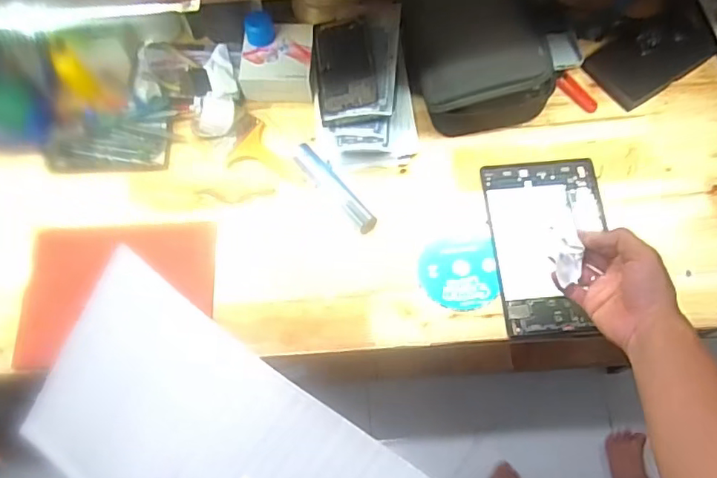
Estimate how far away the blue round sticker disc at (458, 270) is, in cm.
70.7
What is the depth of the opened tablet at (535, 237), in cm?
69.5
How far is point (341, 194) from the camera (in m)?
0.712
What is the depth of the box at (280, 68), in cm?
77.3
